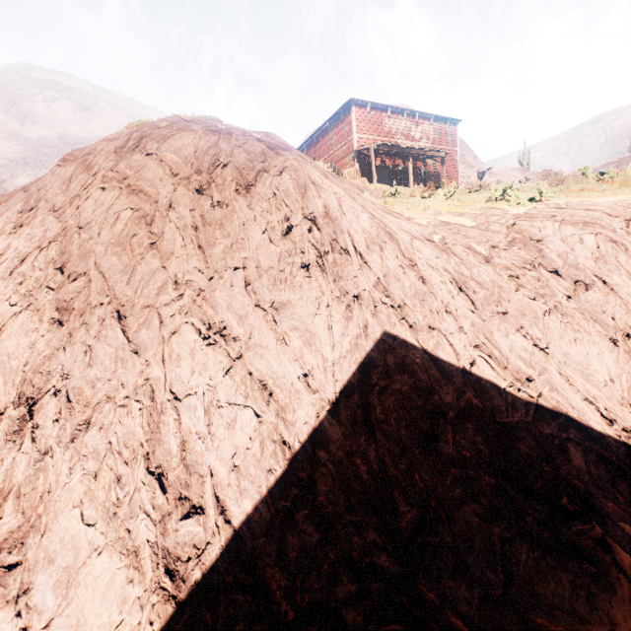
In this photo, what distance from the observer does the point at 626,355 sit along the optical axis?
5055mm

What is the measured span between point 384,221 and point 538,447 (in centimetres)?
437

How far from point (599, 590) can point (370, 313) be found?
3794 mm

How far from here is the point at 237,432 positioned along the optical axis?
12.7 ft

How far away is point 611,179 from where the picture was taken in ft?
32.2

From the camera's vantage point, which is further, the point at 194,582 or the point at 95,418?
the point at 95,418

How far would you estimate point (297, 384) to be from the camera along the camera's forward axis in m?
4.30

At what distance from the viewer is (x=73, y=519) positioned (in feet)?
10.9

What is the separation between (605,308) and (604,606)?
4286mm

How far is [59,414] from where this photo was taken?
3.93m

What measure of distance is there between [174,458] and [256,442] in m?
0.95

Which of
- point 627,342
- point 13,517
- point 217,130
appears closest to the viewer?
point 13,517

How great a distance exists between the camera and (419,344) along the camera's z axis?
4.71 meters

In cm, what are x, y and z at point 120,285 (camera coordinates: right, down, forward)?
(-299, -46, 485)

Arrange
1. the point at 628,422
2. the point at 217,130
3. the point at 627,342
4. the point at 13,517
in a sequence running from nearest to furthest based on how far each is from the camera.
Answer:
the point at 13,517, the point at 628,422, the point at 627,342, the point at 217,130

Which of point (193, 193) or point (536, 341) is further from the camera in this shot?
point (193, 193)

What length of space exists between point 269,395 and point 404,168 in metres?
23.0

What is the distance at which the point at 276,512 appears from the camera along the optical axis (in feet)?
11.5

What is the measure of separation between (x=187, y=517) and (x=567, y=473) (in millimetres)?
4568

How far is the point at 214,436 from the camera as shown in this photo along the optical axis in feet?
12.5

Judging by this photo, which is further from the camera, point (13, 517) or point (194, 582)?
point (13, 517)

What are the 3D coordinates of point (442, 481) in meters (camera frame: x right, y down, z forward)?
(1.51, 1.98, 3.77)

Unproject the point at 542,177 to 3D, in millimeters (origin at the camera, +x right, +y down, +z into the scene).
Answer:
(7394, -4475, 10266)
